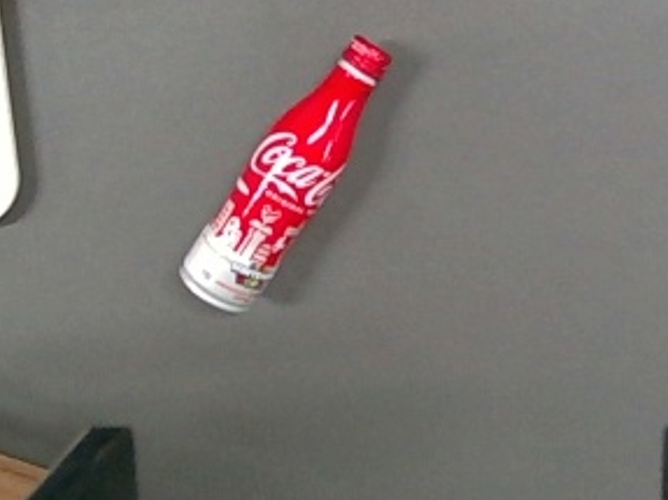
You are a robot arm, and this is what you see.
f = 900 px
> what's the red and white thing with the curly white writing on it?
it's a coca-cola bottle.
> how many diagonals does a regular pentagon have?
a regular pentagon has five diagonals.
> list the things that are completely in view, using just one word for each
bottle
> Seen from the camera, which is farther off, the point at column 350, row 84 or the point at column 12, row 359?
the point at column 12, row 359
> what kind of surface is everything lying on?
it's a plain, flat gray surface.
